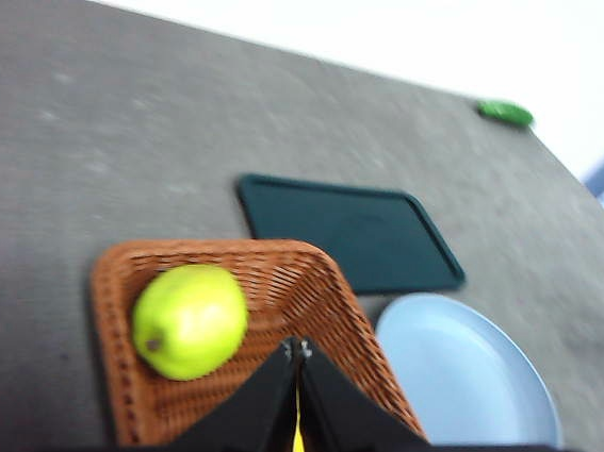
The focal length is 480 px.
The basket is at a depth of 16 inches.
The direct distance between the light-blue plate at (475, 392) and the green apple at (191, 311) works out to 12 inches.
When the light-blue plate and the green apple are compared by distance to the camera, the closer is the green apple.
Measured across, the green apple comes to 3 inches.
